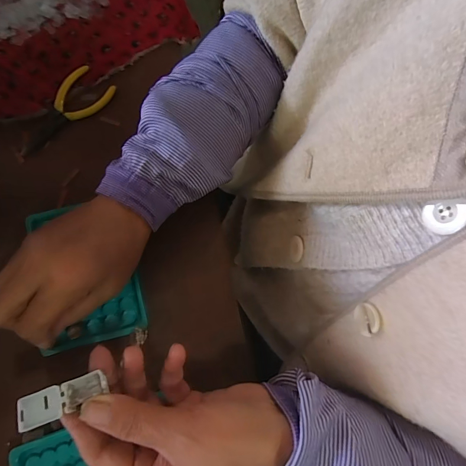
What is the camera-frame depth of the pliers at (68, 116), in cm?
36.5
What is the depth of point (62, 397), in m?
0.210
